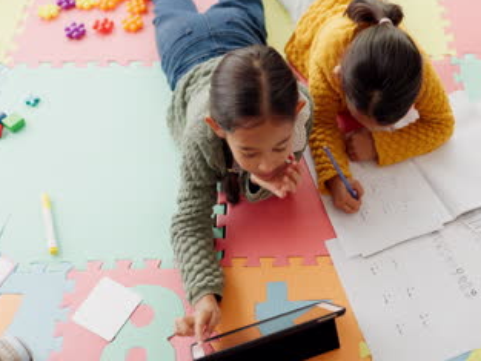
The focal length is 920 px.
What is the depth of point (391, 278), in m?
1.68
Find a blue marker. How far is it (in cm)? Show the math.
Location: (341, 175)
Edge pixels: (325, 148), (357, 198)
Size in the image = sqrt((357 - 325)**2 + (198 - 148)**2) = 59 px
Real size ~ 11.4 cm
Distance from the camera = focal length * real size / size in the image = 920 * 11.4 / 59 = 177.8 cm
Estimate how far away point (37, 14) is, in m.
2.06
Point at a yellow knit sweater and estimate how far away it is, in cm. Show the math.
Location: (329, 96)
Edge pixels: (298, 22), (414, 155)
Size in the image = sqrt((414 - 298)**2 + (155 - 22)**2) = 176 px
Real size ~ 34.2 cm
Distance from the camera = focal length * real size / size in the image = 920 * 34.2 / 176 = 178.8 cm
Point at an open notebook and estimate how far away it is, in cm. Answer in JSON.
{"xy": [431, 185], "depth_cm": 179.8}
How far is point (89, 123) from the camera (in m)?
1.89
